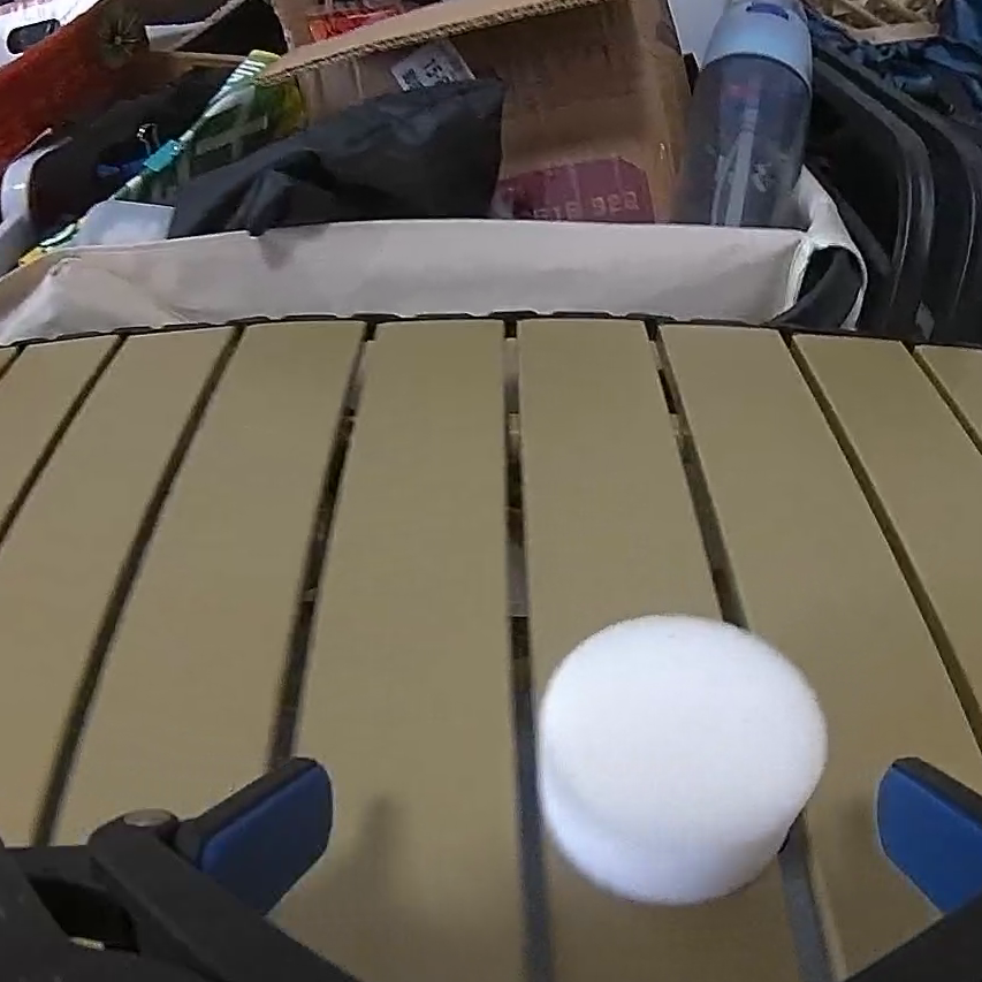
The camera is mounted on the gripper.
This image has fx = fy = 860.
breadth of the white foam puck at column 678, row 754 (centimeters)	6.0
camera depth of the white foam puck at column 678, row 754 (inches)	6.7
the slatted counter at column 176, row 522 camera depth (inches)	9.9
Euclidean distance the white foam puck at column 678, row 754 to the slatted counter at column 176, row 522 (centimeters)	18.0
